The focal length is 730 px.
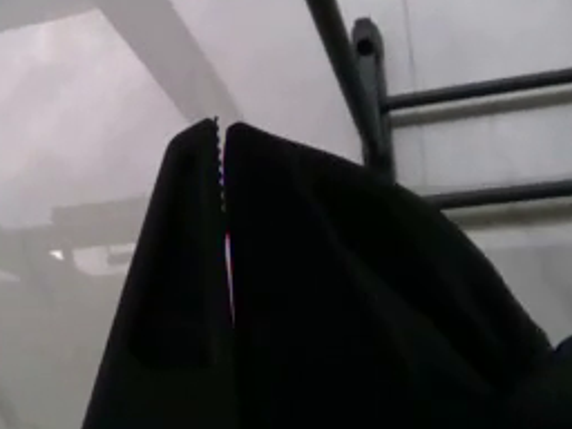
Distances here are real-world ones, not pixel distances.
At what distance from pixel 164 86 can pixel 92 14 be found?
0.187 m

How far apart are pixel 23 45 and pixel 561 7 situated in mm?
751

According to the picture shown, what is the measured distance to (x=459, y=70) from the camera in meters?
0.902

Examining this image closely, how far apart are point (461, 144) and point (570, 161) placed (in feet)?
0.367

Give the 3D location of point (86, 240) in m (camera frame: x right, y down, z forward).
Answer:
(-0.274, 0.035, 0.969)

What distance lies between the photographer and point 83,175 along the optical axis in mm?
997

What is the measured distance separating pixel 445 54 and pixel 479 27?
0.050 meters

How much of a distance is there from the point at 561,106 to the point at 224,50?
422mm

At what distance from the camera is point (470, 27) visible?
91.3 cm

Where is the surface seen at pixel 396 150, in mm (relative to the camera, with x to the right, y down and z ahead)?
(124, -77, 889)

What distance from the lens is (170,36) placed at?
1.025 meters

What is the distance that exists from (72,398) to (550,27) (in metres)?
0.732

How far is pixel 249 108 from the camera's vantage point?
3.198 ft

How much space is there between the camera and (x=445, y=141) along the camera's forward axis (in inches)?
34.67

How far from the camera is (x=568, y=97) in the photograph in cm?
86.2

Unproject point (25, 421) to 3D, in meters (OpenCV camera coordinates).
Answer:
(-0.337, 0.268, 0.919)

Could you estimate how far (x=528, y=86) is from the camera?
867mm

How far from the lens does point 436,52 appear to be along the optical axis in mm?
913
